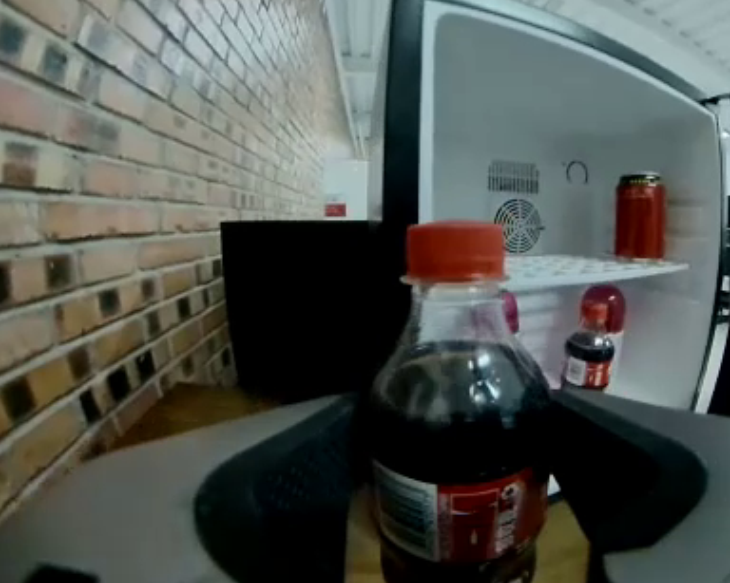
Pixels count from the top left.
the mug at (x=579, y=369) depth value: Not in the image.
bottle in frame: Yes.
